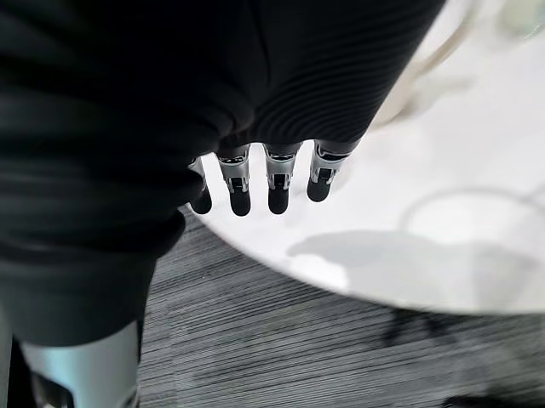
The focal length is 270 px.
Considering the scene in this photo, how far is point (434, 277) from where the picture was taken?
214mm

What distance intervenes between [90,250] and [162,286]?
81.4cm

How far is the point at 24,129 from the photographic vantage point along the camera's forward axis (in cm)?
4.0

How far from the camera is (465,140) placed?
22.9 centimetres

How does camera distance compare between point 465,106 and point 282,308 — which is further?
point 282,308

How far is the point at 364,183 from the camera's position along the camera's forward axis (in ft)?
0.825

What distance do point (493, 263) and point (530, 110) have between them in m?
0.132

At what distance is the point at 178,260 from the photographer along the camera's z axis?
795mm

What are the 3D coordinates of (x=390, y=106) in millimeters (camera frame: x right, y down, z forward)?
(125, -106, 258)

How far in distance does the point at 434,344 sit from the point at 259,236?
47.1 cm

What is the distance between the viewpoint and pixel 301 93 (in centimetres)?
6.5

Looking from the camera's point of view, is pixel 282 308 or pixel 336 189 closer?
pixel 336 189

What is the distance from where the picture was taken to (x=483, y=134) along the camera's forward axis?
22.5 centimetres

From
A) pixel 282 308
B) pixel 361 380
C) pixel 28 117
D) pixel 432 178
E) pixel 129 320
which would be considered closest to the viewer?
pixel 28 117

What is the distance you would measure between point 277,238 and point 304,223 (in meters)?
0.030

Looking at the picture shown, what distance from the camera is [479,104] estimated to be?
0.762 ft

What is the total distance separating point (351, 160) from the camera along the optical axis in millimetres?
261

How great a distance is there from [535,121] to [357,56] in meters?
0.261

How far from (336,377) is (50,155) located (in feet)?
2.176

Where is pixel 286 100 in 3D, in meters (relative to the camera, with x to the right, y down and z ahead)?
(0.007, -0.030, 0.068)

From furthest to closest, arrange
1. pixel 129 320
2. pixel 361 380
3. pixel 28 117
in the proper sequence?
pixel 361 380 → pixel 129 320 → pixel 28 117

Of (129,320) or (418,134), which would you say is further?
(418,134)

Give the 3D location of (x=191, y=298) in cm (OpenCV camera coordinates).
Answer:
(-19.1, 22.9, 75.2)
